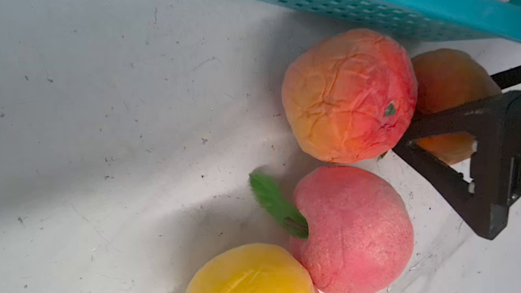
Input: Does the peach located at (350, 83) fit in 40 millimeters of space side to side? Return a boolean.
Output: False
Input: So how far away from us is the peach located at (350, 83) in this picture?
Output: About 170 millimeters
